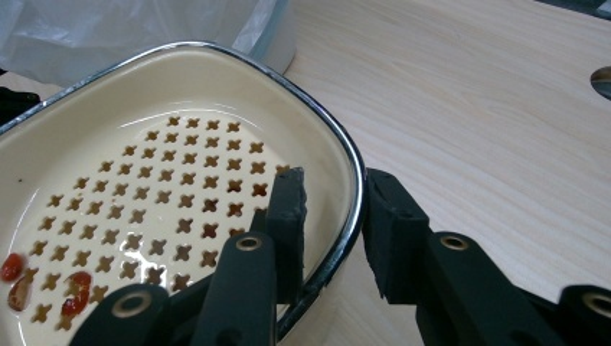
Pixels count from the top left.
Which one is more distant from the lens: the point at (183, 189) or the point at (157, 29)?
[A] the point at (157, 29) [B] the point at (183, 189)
[A] the point at (157, 29)
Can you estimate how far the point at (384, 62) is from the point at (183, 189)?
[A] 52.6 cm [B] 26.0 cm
[B] 26.0 cm
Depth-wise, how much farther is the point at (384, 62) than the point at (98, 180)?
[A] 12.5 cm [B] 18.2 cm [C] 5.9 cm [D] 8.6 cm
[B] 18.2 cm
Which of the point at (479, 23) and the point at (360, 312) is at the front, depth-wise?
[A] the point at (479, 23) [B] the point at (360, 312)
[B] the point at (360, 312)
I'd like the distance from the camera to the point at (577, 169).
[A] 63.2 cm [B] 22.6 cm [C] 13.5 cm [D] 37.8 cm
[B] 22.6 cm
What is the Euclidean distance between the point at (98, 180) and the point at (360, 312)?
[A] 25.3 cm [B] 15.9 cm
[B] 15.9 cm
